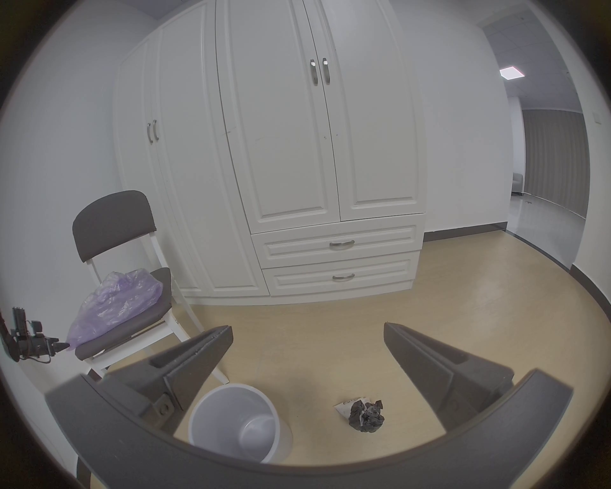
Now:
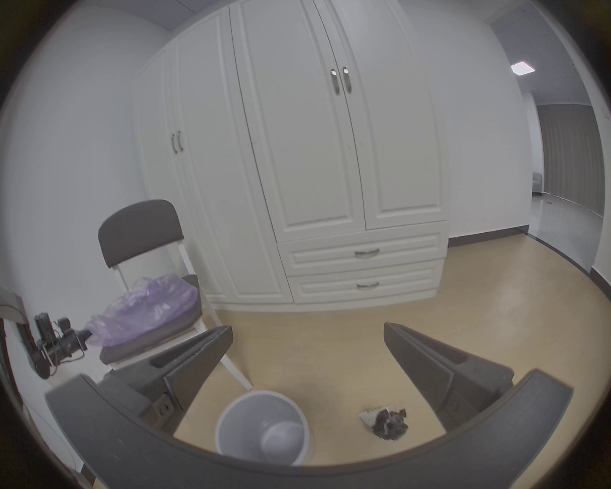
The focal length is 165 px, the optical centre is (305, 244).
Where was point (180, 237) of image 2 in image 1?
[153, 229]
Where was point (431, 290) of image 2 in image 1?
[407, 282]
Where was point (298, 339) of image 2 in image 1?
[274, 332]
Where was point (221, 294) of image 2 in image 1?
[196, 288]
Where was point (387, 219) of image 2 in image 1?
[362, 211]
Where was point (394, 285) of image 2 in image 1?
[369, 277]
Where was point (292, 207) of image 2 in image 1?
[266, 197]
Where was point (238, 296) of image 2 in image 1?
[214, 289]
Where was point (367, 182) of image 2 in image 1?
[342, 173]
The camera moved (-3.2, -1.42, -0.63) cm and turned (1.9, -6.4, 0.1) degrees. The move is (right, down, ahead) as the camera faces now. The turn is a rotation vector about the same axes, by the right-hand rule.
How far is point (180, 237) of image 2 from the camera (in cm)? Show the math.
Same point in image 1: (153, 229)
Lens distortion: too large to triangulate
Depth by eye ≈ 61.0 cm
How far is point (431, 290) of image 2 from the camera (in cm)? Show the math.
Same point in image 1: (407, 282)
Lens distortion: too large to triangulate
Depth by eye ≈ 74.0 cm
